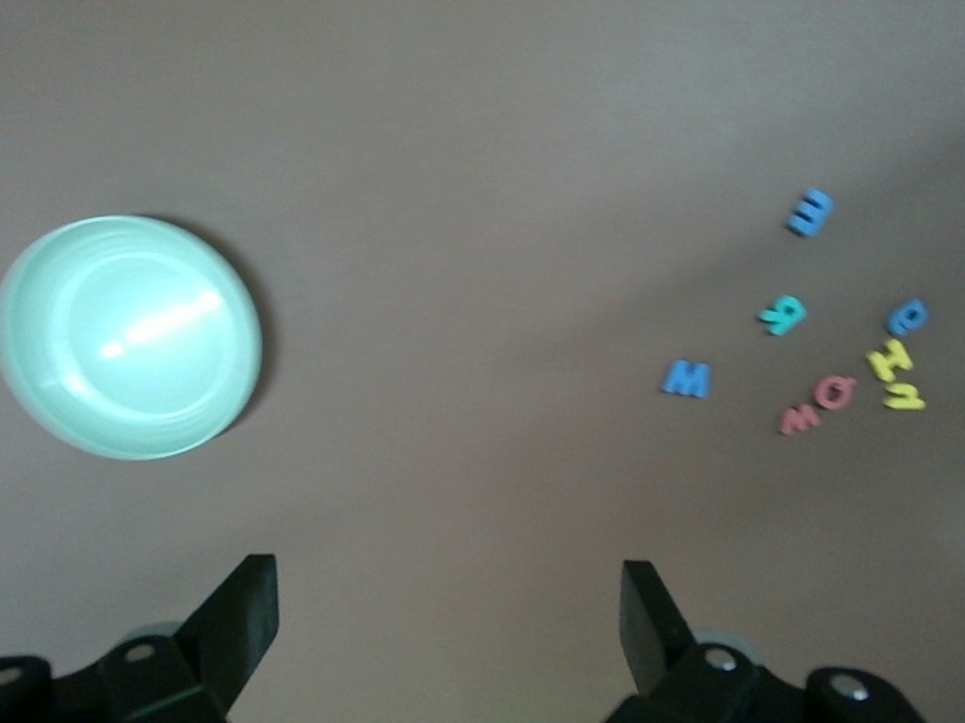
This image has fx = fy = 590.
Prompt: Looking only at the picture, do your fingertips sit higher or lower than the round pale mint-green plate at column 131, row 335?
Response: lower

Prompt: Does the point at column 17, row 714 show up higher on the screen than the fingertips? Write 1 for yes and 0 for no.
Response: 0

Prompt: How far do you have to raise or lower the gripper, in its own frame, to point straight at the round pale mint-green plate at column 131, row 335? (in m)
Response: 0.061 m up

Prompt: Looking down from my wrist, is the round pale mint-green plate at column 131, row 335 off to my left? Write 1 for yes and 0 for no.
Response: 1

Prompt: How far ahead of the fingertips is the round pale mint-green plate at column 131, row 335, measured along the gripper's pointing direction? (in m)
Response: around 0.334 m

